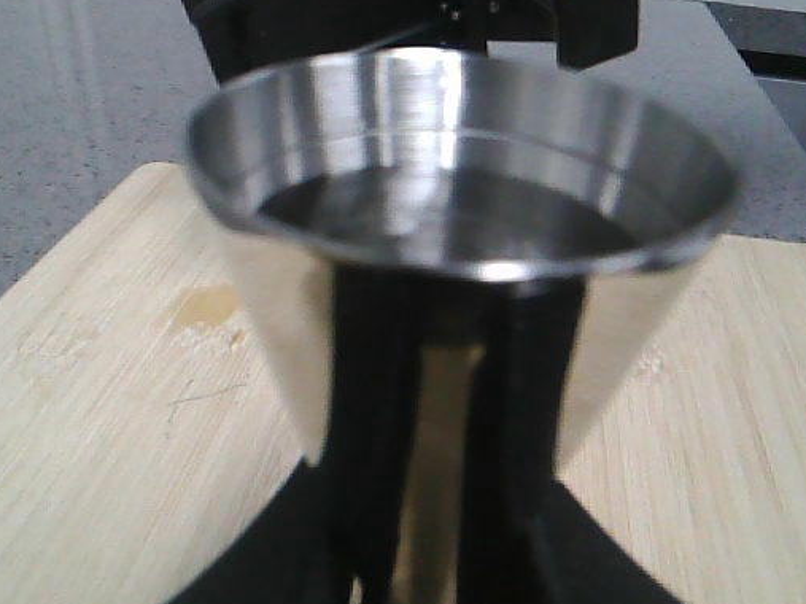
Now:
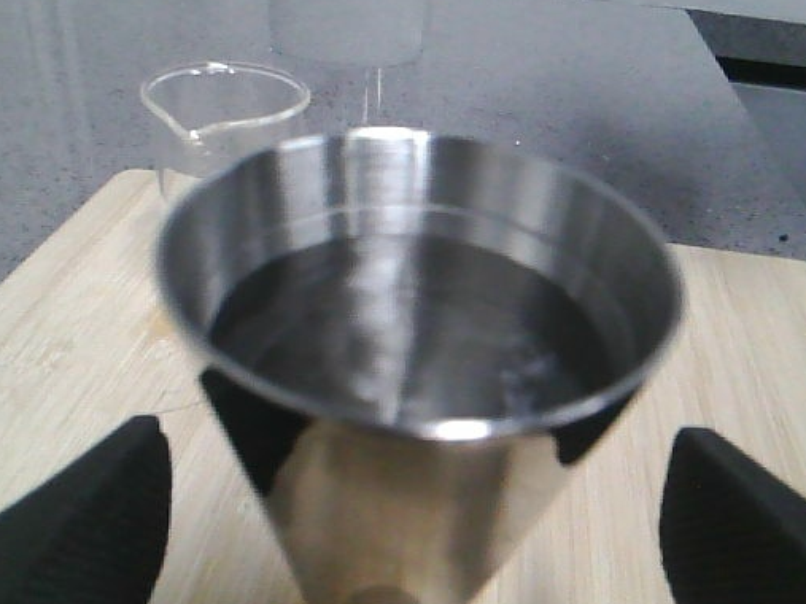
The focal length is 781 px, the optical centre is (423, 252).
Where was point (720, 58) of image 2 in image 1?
[741, 50]
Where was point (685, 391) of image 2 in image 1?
[723, 379]
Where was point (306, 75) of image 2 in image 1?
hidden
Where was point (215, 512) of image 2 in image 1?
[246, 499]
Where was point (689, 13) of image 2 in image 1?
[708, 5]
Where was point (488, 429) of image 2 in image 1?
moved
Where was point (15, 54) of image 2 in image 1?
[34, 53]
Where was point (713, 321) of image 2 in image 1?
[747, 308]
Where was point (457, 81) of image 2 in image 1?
hidden
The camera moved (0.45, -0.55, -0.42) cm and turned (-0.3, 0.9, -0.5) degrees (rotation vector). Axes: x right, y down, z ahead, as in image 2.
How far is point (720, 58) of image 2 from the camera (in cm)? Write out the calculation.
Match in image 1: (741, 50)
Lens distortion: small
With the camera's turn undone = (741, 50) rotated by (0.3, -0.9, 0.5) degrees = (729, 50)
Parallax in x = 729 − 720 = 9 px, too small to triangulate
Depth ≈ 71.5 cm
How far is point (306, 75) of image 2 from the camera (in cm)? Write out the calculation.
Match in image 1: hidden, so can't triangulate
Depth ≈ 47.9 cm
